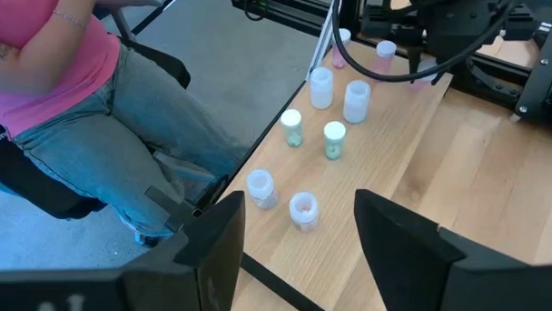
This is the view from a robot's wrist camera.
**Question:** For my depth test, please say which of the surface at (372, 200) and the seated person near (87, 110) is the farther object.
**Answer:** The seated person near (87, 110)

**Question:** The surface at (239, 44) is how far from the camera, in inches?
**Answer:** 75.6 in

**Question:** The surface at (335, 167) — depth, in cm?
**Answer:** 41.0 cm

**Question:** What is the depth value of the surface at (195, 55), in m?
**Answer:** 1.941 m

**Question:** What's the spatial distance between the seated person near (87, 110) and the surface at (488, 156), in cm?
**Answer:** 81.7 cm

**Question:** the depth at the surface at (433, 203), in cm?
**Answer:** 40.8 cm

